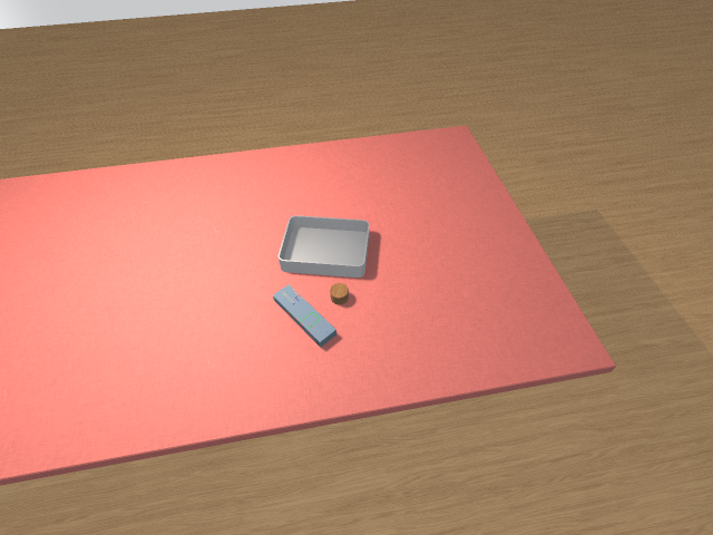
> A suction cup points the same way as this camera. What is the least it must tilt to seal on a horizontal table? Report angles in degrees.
40°.
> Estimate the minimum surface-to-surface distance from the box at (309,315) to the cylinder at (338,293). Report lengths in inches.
1.9 inches.
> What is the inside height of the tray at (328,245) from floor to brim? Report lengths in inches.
1.5 inches.
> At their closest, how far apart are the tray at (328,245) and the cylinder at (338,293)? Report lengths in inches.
1.6 inches.
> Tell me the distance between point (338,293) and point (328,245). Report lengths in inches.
6.8 inches.
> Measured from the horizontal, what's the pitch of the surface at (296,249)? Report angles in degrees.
0°.
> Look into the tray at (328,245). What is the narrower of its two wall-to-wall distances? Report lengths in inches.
5.8 inches.
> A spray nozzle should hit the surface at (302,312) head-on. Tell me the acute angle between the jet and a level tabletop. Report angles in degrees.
90°.
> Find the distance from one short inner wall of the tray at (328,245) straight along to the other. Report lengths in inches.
7.8 inches.
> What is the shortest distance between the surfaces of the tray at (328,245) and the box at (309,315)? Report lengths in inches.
2.0 inches.
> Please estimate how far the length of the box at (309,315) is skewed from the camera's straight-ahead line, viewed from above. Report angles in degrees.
42°.
